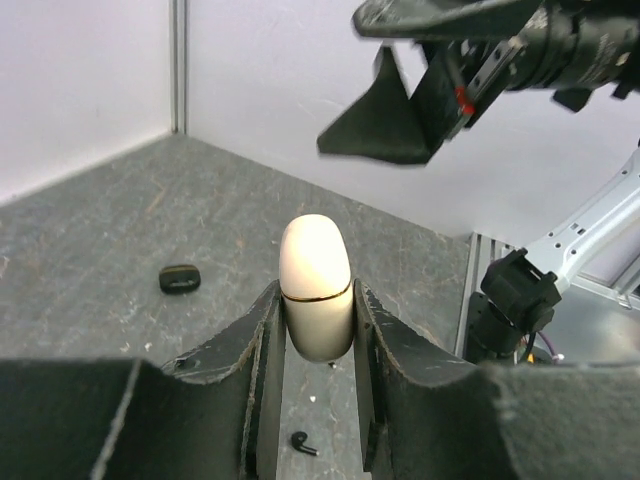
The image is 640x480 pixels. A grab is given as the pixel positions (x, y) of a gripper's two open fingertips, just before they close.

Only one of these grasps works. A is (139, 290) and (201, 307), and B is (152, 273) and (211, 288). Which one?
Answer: B

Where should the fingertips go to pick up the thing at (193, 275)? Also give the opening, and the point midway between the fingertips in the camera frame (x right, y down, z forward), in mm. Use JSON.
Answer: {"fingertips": [[167, 264], [188, 305]], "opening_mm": 86, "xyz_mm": [-204, 58, 536]}

